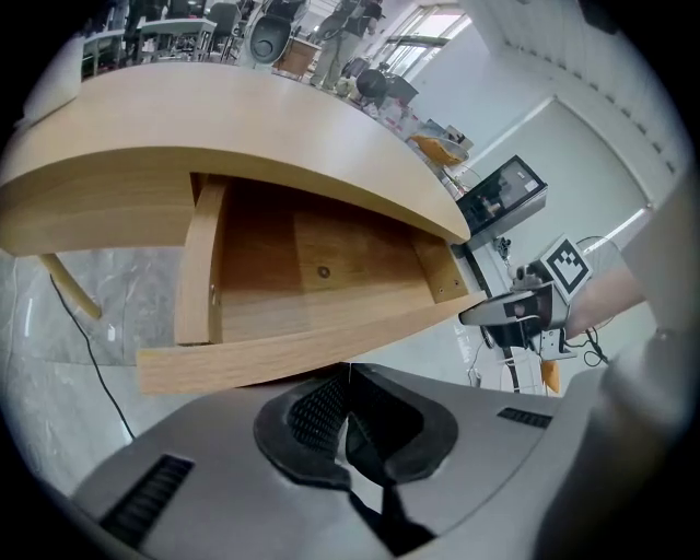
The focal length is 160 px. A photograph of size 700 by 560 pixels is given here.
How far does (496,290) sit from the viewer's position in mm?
1644

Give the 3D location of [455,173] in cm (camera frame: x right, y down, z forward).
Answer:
(158.2, -155.7, 202.2)

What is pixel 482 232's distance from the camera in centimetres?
121.9

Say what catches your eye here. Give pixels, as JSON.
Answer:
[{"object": "open drawer", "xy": [318, 269]}]

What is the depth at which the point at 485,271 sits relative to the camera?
1769mm

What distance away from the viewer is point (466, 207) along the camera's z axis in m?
1.29

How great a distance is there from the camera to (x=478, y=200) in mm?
1193

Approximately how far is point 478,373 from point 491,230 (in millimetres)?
1225

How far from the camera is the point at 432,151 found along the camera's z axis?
1329 mm

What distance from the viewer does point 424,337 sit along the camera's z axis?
2.628ft

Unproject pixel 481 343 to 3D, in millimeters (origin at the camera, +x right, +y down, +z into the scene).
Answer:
(1153, 612, 1170)

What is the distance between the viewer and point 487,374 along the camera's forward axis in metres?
0.89

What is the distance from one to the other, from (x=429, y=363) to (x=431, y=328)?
0.681ft

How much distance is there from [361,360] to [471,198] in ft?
5.37

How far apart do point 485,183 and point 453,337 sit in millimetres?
1367
